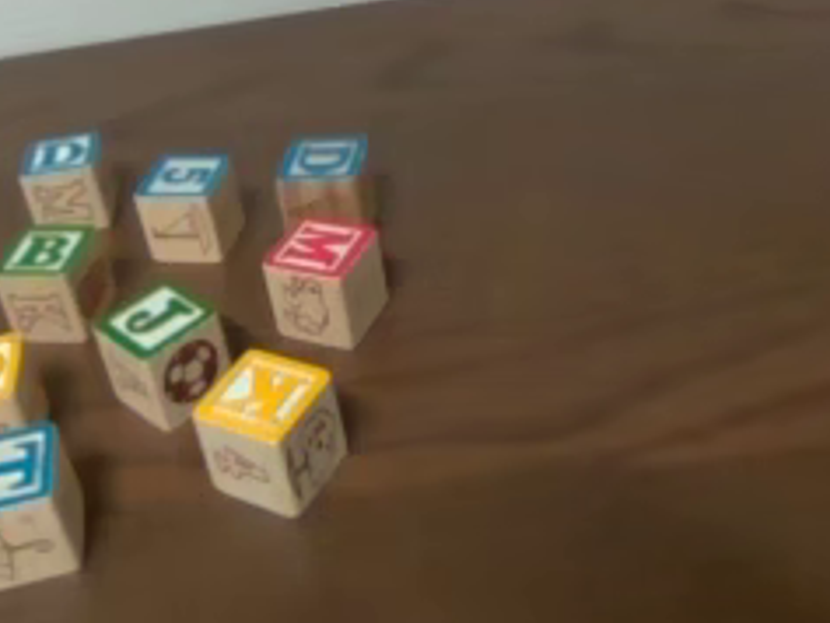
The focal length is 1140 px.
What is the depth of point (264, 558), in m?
0.31
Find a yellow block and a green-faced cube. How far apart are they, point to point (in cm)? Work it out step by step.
Yellow block: pixel (257, 400), depth ~ 31.7 cm
Green-faced cube: pixel (166, 351), depth ~ 34.6 cm
Difference across the image ~ 3.1 cm
Depth difference = 34.6 - 31.7 = 2.9 cm
Total distance = sqrt(difference across the image**2 + depth difference**2) = sqrt(3.1**2 + 2.9**2) = 4.2 cm
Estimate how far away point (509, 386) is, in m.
0.35
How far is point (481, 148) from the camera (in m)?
0.47
